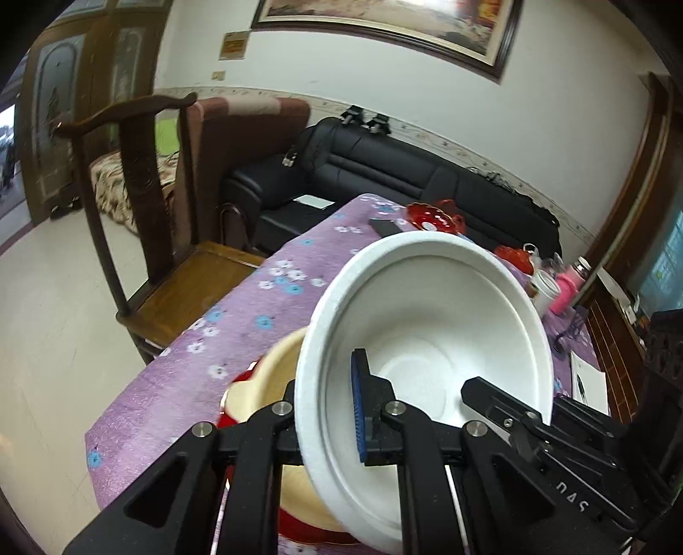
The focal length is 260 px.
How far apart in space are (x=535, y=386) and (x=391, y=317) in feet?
0.342

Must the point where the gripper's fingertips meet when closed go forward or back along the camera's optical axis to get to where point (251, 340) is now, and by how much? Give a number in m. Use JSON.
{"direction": "forward", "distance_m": 0.161}

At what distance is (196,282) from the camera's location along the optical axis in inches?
26.83

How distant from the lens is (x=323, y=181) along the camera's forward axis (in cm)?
149.3

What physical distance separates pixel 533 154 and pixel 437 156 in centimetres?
70.2

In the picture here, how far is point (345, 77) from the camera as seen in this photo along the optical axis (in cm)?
136.7

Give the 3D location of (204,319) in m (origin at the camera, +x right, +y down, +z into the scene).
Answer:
(-0.169, 0.040, 0.293)

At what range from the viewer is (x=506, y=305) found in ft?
0.454

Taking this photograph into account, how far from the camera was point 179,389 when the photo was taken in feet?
0.718

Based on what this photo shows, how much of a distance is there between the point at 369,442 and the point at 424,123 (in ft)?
5.979

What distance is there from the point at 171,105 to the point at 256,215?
804 mm

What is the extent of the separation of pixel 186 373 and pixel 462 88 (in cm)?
189.5

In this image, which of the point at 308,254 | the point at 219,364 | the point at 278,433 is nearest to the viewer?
the point at 278,433

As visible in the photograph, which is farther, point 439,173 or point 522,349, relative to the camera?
point 439,173

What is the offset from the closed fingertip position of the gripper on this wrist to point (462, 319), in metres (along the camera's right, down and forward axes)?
(0.075, -0.015, 0.018)

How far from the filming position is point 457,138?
1381 millimetres

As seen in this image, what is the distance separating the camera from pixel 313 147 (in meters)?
1.468

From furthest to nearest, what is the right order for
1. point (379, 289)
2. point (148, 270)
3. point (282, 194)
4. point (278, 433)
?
point (282, 194)
point (148, 270)
point (379, 289)
point (278, 433)

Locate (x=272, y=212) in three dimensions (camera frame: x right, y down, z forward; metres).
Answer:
(-0.340, -0.373, 1.239)

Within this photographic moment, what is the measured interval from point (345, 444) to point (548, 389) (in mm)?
125

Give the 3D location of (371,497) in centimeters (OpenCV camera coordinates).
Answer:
(1.3, 8.6, 8.2)

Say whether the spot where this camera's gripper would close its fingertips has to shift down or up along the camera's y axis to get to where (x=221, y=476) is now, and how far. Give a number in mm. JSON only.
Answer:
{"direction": "down", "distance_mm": 24}

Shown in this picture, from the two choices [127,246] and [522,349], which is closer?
[522,349]

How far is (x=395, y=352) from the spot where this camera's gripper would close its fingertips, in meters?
0.034

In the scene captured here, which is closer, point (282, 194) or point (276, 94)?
point (282, 194)

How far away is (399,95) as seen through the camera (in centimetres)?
134.5

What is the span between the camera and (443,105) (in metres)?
1.284
